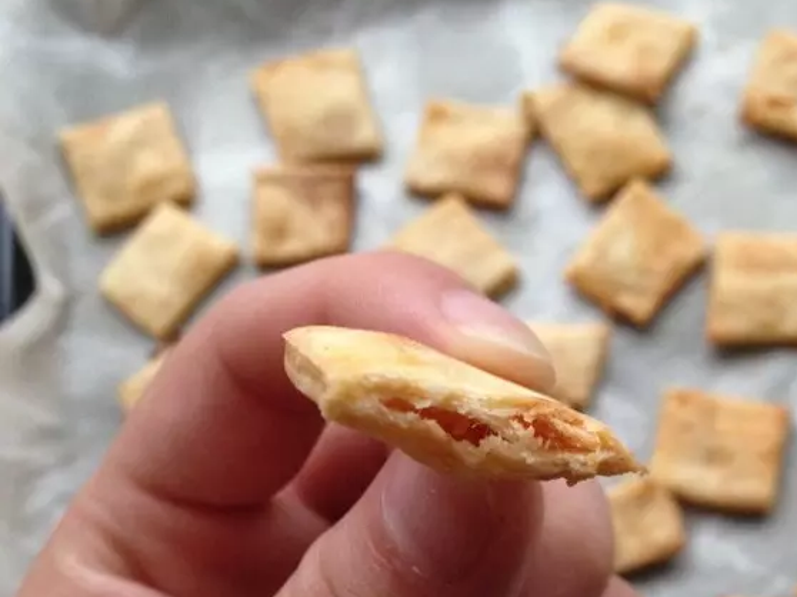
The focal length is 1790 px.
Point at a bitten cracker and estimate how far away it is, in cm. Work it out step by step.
Location: (446, 407)
Opposite edges: (286, 353), (634, 470)
Size in pixels = sqrt((634 - 286)^2 + (470 - 353)^2) = 367 px
Real size ≈ 4.3 cm
Depth = focal length * real size / size in pixels = 1790 * 4.3 / 367 = 21.0 cm
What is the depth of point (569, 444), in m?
0.215
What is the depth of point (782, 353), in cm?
43.1
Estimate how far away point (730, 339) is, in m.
0.428
